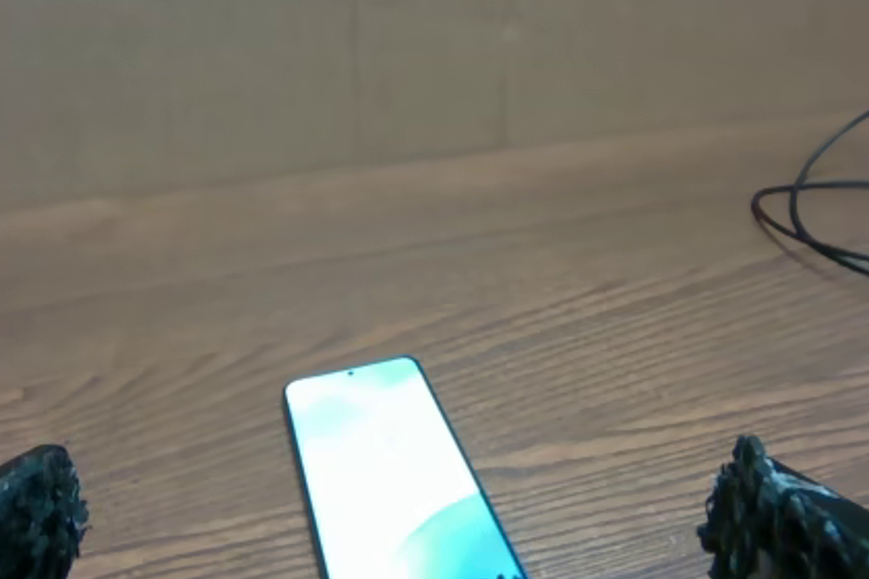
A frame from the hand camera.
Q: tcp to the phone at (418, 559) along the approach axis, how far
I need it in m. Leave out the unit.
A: 0.114
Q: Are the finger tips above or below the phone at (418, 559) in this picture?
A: above
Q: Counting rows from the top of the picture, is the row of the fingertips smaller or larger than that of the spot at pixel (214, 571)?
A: smaller
